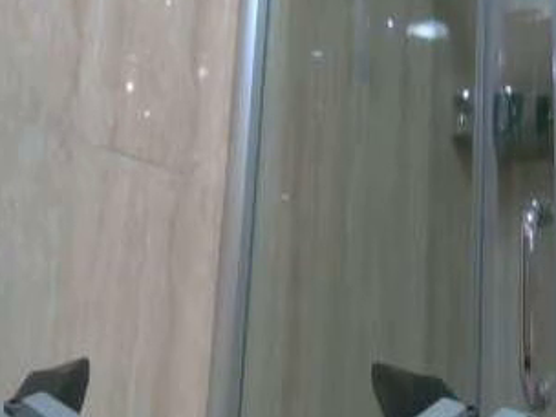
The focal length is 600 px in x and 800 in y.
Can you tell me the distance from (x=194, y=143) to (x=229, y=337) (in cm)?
21.4

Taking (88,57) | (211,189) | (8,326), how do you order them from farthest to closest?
(211,189) → (88,57) → (8,326)

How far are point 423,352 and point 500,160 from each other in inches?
6.91

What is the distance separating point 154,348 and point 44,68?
0.308 m

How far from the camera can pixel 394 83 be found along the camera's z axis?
0.842 meters

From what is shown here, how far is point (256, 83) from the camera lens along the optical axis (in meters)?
0.914

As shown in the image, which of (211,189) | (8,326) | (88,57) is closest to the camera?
(8,326)

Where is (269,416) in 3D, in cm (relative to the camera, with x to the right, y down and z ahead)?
(-1.2, 20.7, 80.4)

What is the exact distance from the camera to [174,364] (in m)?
0.811

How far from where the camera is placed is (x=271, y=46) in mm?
934

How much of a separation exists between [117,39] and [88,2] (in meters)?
0.053

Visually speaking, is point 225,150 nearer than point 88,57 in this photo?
No

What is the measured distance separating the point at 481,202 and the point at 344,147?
0.856ft

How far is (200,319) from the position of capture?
0.846 meters

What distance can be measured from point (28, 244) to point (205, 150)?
0.288 m

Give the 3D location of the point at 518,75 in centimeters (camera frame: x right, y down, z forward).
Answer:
(25.7, -10.8, 67.7)

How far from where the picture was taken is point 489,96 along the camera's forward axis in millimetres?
687

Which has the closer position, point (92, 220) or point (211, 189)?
point (92, 220)

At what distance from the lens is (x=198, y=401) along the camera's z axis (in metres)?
0.834

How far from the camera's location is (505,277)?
0.628 metres

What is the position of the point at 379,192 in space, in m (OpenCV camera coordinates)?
(0.130, -0.015, 0.801)

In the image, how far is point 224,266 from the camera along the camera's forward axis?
2.861 ft
